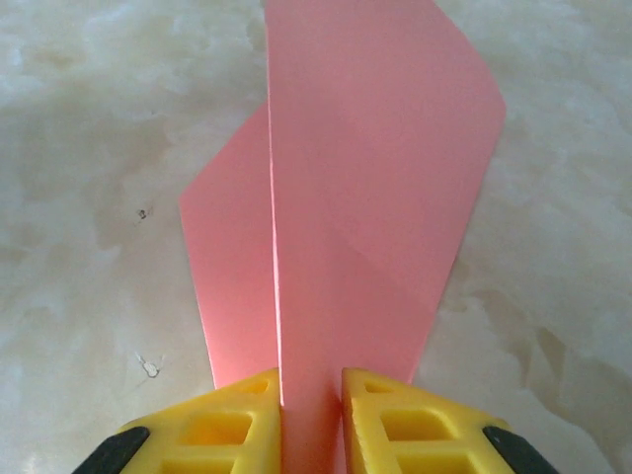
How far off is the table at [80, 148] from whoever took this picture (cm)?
around 15.7 cm
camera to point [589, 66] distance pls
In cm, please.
around 19.5 cm
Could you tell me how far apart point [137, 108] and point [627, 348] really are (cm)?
around 20.5 cm
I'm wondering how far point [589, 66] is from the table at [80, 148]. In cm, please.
around 24.3 cm
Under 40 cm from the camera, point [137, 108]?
yep
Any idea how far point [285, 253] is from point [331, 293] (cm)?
around 2.1 cm
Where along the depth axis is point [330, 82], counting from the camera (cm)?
around 17.8 cm
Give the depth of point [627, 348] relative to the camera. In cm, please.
around 12.0 cm
